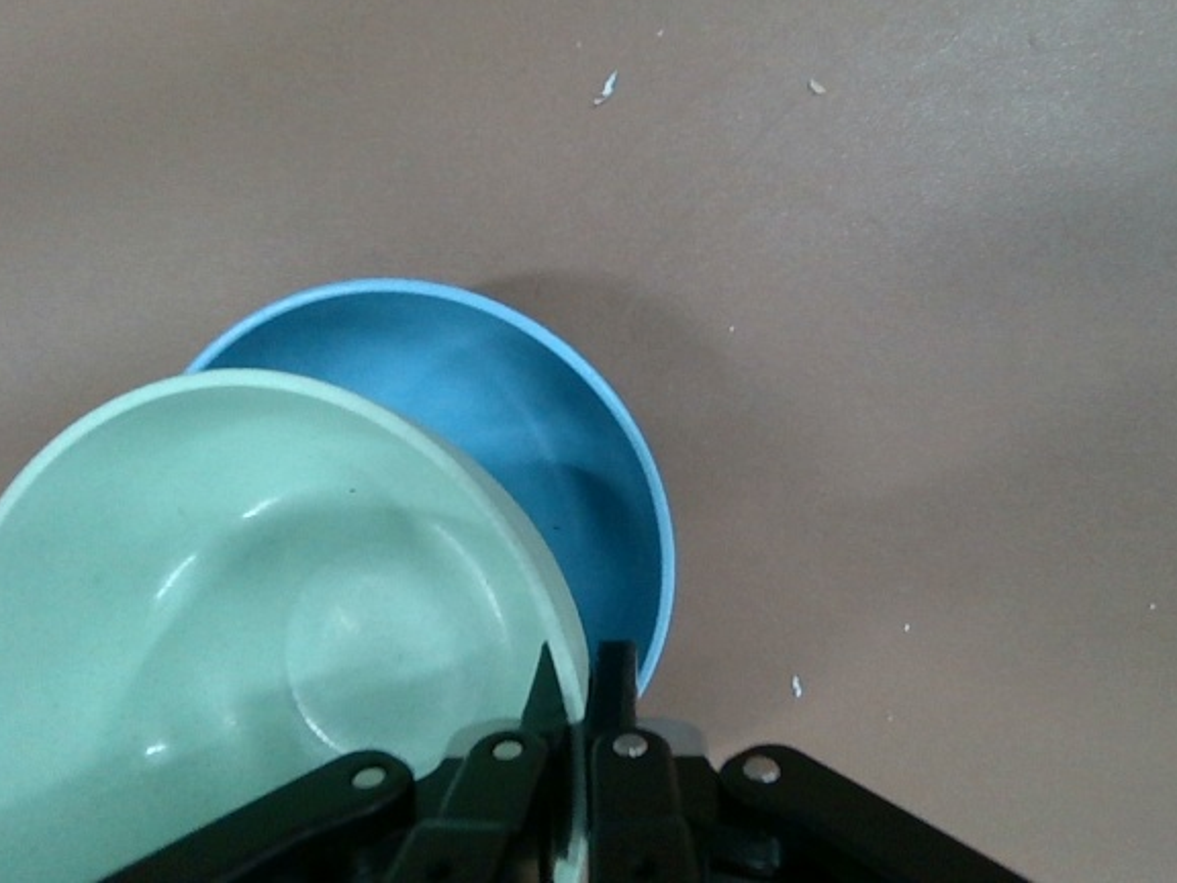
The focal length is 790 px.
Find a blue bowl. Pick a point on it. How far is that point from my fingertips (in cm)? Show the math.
Where the fingertips would meet: pixel (588, 683), depth ≈ 16.4 cm
Blue bowl: pixel (438, 352), depth ≈ 21.0 cm
Forward = object depth - fingertip depth = 21.0 - 16.4 = 4.6 cm
Right of the fingertips ≈ -4.3 cm
Down from the fingertips ≈ -7.1 cm
Straight-line distance = √(forward² + right² + down²) = √(4.6² + (-4.3)² + (-7.1)²) = 9.5 cm
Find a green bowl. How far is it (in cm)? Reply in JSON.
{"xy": [252, 581], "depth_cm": 17.6}
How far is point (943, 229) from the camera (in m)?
0.222
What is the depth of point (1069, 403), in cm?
22.5
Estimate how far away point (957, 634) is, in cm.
23.4
